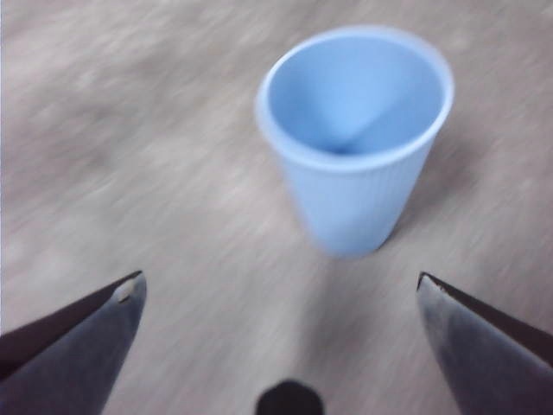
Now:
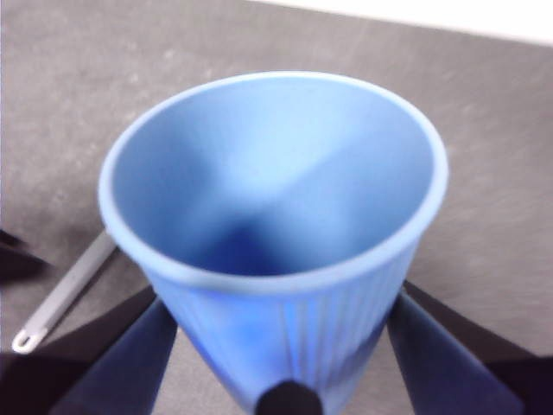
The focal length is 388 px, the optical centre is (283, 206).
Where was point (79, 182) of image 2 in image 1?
[99, 69]
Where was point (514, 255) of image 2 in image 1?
out of view
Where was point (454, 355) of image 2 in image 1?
on the gripper
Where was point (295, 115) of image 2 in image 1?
out of view
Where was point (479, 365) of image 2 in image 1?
on the gripper
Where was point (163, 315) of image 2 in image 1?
on the gripper
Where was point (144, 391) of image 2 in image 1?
on the gripper
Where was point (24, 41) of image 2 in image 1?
out of view
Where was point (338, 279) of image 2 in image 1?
moved
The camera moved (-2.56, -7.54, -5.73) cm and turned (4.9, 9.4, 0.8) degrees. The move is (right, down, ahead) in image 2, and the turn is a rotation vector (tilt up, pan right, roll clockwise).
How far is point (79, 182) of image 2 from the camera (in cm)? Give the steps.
Same point in image 1: (99, 69)
Lens distortion: small
With the camera's turn undone = (99, 69) rotated by (-4.9, -9.4, -0.8) degrees = (18, 97)
Disparity in y = 97 - 182 = -85 px
Pixels from centre = 97 - 206 = -109 px
Depth = (focal length · move down - pixels from centre · move ahead) / disparity = (388 · (-7.54) - (-109) · (-5.73)) / (-85) = (-2925.52 - 624.57) / (-85) = -3550.09 / (-85) = 41.8 cm
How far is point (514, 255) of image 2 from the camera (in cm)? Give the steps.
Same point in image 1: out of view, so can't triangulate
Estimated depth ≈ 35.6 cm
